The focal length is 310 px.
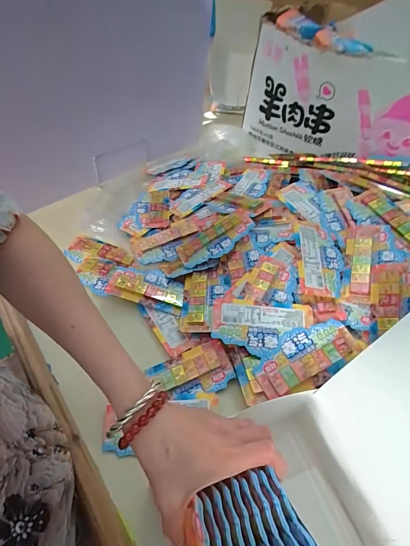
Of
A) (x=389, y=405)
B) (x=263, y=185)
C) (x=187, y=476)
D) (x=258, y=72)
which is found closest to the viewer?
(x=187, y=476)

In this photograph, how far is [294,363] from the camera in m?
0.415

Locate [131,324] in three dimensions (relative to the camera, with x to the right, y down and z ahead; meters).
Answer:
(-0.118, 0.082, 0.494)

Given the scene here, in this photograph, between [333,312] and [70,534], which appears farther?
[333,312]

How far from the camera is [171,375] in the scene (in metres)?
0.428

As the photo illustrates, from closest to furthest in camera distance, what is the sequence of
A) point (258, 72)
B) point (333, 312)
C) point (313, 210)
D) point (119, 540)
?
point (119, 540), point (333, 312), point (313, 210), point (258, 72)

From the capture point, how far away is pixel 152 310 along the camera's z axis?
0.505m

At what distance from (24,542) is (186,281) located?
0.374 meters

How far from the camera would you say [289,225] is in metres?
0.550

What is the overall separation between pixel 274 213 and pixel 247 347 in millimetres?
261

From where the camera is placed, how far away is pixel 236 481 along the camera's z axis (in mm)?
259

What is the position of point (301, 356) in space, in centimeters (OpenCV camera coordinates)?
(13.3, 11.5, 42.4)

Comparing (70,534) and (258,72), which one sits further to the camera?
(258,72)

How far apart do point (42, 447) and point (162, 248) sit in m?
0.365

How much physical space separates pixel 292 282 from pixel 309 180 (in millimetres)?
259

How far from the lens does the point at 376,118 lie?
2.048 feet

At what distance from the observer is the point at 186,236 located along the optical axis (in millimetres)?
600

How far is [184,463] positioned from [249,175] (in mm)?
596

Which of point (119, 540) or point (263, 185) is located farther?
point (263, 185)

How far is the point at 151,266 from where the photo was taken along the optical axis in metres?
0.574

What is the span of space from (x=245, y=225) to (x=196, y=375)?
0.881 ft

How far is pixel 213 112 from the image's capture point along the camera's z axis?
106.1cm

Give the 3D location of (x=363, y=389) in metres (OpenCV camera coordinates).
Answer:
(0.154, 0.113, 0.299)
